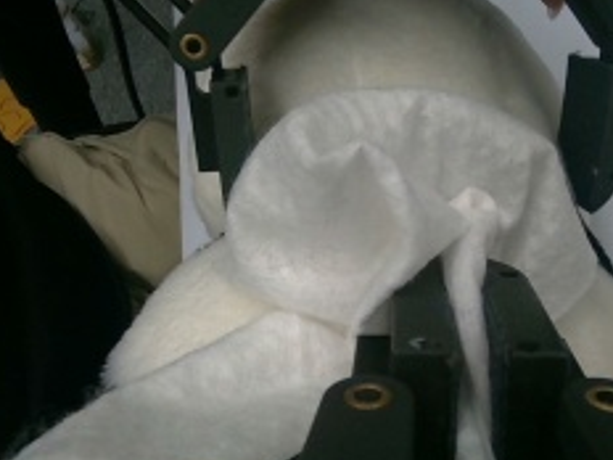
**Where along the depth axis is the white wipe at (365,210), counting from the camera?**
10.8 centimeters or so.

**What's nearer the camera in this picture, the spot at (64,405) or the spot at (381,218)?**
The spot at (381,218) is nearer.

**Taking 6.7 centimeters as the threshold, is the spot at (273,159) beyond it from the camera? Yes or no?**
yes

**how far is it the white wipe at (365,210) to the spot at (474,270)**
It's about 2.3 centimeters.

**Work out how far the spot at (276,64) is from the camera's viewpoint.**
That's 16.7 centimeters.

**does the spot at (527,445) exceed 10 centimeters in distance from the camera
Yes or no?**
no

